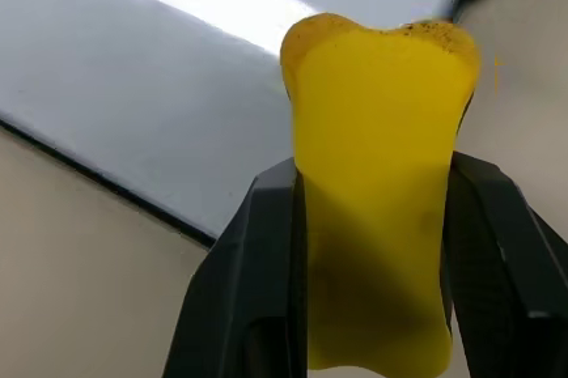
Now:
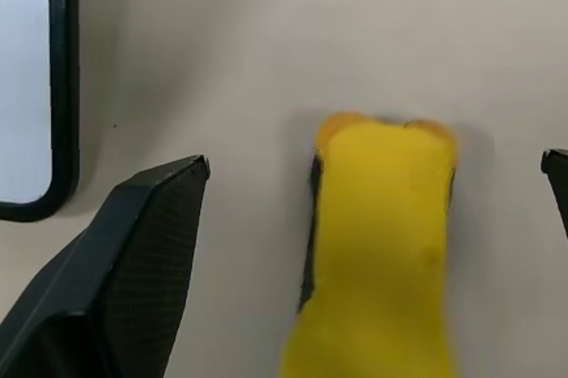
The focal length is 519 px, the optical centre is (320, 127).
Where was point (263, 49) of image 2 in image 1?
hidden
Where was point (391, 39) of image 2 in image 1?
hidden
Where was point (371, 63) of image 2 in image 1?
hidden
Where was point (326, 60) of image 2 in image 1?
hidden
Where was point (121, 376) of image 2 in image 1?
on the gripper
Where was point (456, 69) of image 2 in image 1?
out of view
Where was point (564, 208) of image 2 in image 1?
on the gripper
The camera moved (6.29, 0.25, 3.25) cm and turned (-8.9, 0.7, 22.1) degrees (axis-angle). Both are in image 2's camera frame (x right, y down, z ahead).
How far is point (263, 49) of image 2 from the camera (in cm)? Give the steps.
In image 1: hidden, so can't triangulate
Depth: about 16.2 cm
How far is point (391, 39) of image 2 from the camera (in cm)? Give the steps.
In image 1: hidden, so can't triangulate
Depth: about 16.6 cm
